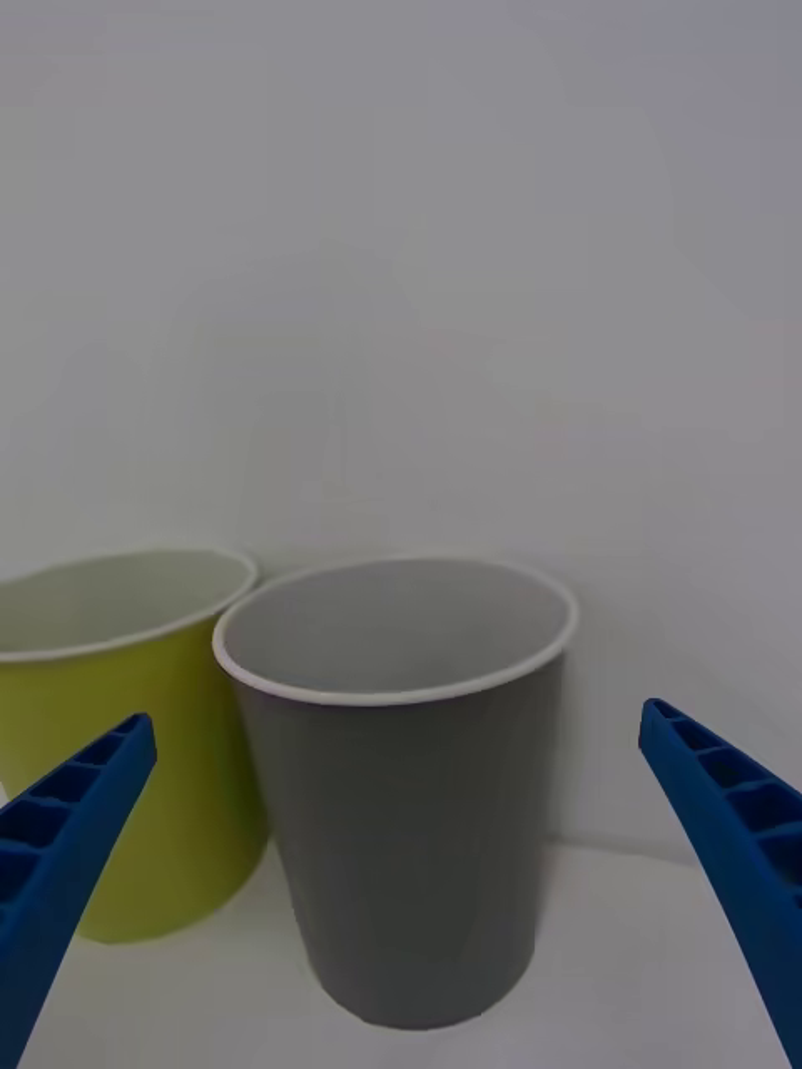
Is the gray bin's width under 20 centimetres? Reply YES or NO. YES
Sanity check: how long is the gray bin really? 28.5 centimetres
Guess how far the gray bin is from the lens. 30.2 centimetres
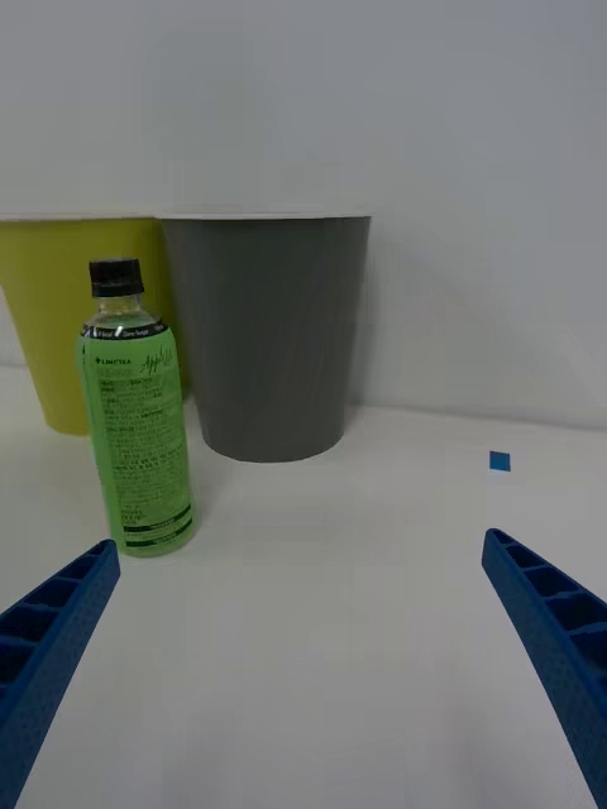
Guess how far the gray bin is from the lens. 42.9 centimetres
